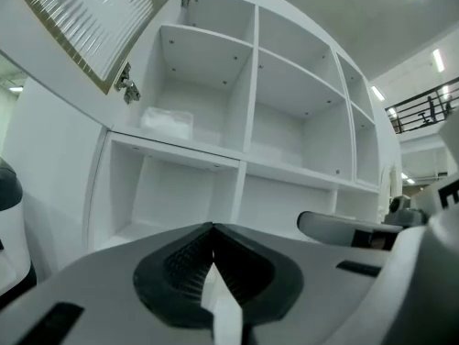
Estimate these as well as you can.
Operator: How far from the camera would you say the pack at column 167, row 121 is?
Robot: Seen from the camera, the pack at column 167, row 121 lies at a depth of 26.5 centimetres.
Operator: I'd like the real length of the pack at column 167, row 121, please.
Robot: The longest measurement of the pack at column 167, row 121 is around 10.6 centimetres.
